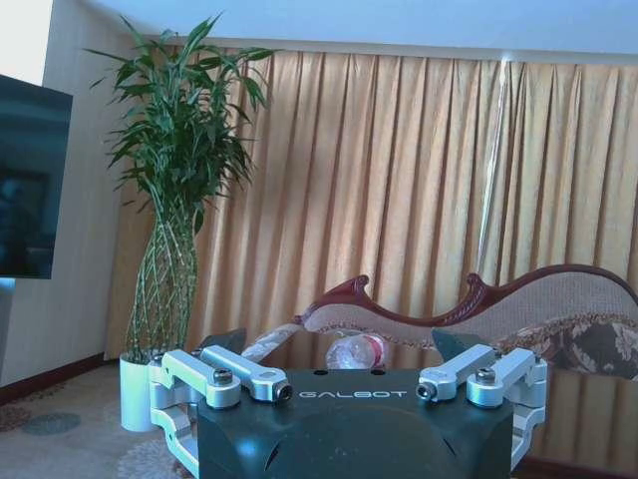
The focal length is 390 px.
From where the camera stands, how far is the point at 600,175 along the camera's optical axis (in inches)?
94.56

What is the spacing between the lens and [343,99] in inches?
103.09

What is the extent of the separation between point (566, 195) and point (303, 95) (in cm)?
180.8

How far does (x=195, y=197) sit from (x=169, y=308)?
0.600m

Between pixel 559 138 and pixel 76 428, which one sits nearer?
pixel 76 428

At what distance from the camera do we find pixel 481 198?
246.4cm

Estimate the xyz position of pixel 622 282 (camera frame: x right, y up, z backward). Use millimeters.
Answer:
(1461, -183, -1877)

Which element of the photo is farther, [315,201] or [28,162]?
[315,201]

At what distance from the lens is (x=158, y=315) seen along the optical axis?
2.008 meters

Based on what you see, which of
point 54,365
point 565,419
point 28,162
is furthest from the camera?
point 54,365

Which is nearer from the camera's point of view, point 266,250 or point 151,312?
point 151,312

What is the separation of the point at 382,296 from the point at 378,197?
64.9 cm

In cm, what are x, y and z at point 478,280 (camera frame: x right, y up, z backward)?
(79.9, -18.1, -197.0)

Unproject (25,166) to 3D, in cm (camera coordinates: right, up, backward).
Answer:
(-140.9, 37.6, -185.0)

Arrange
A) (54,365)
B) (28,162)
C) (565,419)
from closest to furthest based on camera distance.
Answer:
1. (565,419)
2. (28,162)
3. (54,365)

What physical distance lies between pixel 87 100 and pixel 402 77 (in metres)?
1.989

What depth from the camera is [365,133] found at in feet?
8.509

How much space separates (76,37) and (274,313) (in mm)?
2042

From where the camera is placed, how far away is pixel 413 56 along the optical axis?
2563mm

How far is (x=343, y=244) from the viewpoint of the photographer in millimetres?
2575

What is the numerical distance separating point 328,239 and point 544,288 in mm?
1303

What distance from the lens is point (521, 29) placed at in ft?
6.778

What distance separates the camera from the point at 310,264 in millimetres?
2614
